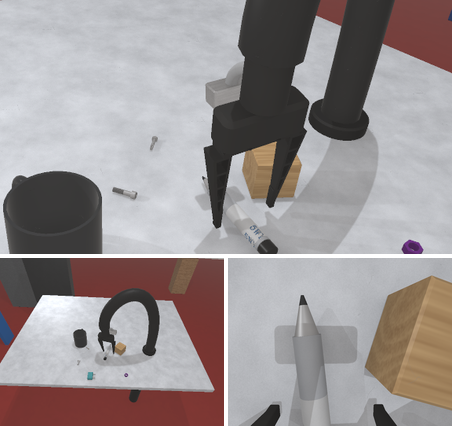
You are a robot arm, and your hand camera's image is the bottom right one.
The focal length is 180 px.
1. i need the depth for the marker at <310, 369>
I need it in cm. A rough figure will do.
11 centimetres.
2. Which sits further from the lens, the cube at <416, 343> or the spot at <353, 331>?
The spot at <353, 331>.
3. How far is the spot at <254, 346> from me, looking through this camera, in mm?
124 millimetres.
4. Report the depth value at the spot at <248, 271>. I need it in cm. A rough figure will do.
12 centimetres.
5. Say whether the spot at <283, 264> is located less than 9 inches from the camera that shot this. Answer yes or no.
Yes.
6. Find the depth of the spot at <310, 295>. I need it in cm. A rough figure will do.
12 centimetres.
